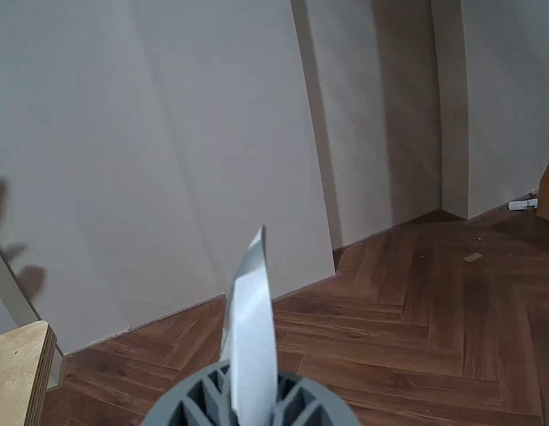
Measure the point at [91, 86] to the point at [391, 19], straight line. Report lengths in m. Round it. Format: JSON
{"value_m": 1.28}
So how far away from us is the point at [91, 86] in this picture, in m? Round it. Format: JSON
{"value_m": 1.27}
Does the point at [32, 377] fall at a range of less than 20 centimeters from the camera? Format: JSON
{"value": false}
